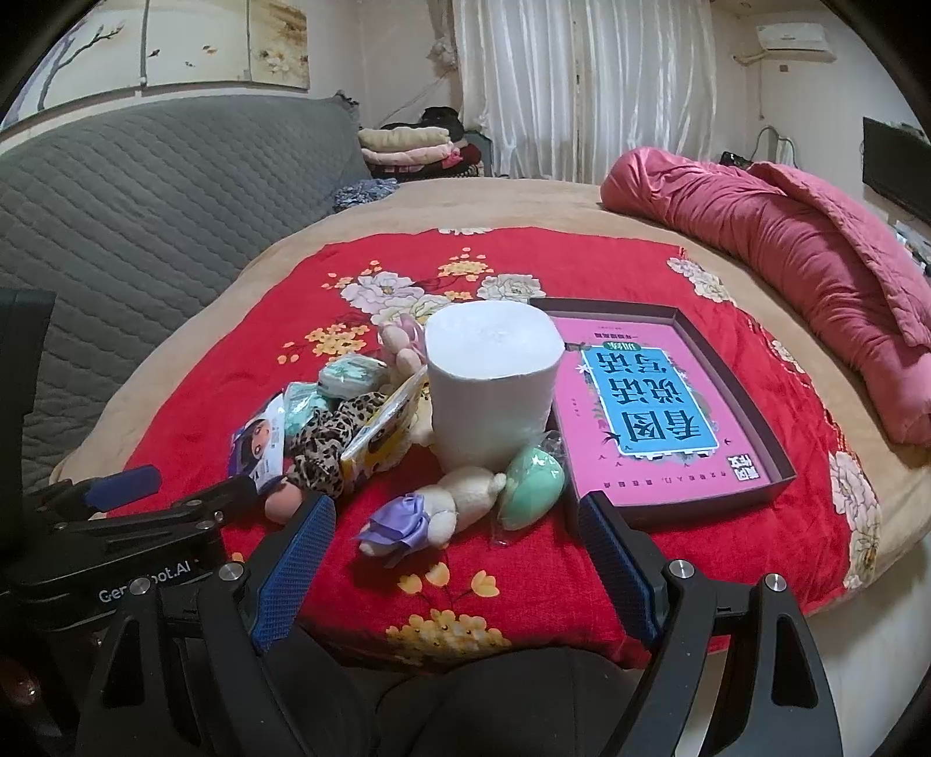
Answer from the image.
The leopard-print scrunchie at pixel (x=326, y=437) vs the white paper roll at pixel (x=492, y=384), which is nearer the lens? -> the white paper roll
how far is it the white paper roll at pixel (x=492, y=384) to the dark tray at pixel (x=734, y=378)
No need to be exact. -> 0.31 m
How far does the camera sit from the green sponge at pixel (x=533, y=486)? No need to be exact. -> 0.23 m
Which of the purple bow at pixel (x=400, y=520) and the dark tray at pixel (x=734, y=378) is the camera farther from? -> the dark tray
